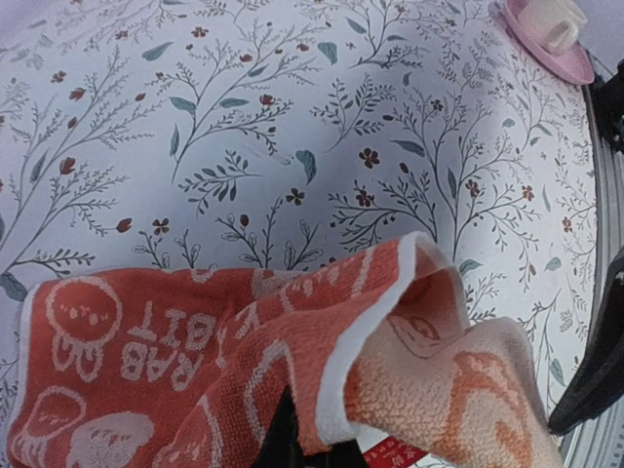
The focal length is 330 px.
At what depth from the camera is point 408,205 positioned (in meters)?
0.24

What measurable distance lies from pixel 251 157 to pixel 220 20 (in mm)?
166

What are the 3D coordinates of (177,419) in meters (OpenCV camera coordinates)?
(-0.076, 0.109, 0.160)

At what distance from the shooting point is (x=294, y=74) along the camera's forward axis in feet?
0.87

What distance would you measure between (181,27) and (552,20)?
508mm

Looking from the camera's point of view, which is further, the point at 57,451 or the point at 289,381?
the point at 57,451

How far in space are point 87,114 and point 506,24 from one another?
0.57m

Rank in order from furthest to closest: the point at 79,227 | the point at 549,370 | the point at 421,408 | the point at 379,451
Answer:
the point at 549,370, the point at 79,227, the point at 379,451, the point at 421,408

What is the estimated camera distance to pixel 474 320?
22.0cm

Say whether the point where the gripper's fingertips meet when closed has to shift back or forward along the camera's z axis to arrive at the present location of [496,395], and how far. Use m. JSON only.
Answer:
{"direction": "back", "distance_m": 0.017}

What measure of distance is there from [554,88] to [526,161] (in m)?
0.20

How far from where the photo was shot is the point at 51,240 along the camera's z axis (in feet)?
0.60

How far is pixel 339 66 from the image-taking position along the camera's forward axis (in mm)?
278

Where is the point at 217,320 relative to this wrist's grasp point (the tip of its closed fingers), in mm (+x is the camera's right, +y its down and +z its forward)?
(-54, 2, 92)

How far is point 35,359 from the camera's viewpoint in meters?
0.14

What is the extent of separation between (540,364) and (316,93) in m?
0.30

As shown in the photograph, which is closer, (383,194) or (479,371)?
(479,371)

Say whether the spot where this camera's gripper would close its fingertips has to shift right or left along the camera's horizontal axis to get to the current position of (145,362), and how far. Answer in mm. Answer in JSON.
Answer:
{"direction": "left", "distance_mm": 96}

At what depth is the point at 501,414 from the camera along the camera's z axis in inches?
2.82

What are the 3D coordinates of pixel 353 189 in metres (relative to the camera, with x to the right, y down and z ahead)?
(0.032, -0.029, 0.236)

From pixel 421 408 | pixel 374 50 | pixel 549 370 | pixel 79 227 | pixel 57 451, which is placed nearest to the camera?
pixel 421 408

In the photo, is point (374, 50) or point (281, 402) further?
point (374, 50)

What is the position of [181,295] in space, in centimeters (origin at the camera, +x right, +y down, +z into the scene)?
(-7.5, 3.9, 18.3)

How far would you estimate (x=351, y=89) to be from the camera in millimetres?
270

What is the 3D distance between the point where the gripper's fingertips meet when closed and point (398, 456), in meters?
0.04

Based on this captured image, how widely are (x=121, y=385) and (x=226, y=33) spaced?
0.30 meters

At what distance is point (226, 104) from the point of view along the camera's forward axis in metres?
0.24
